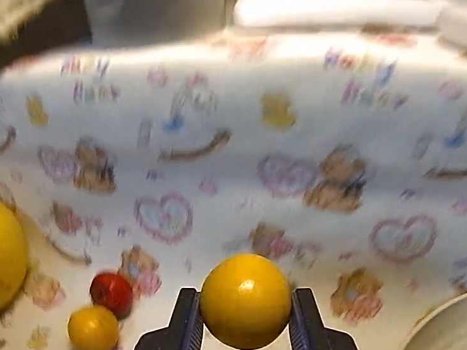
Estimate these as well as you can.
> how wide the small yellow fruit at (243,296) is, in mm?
Best guess: 27 millimetres.
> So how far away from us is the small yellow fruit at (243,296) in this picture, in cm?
The depth is 11 centimetres.
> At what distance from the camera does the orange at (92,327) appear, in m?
The orange at (92,327) sits about 0.18 metres away.
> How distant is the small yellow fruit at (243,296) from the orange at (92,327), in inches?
The distance is about 5 inches.
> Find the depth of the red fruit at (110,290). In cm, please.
Approximately 21 centimetres.
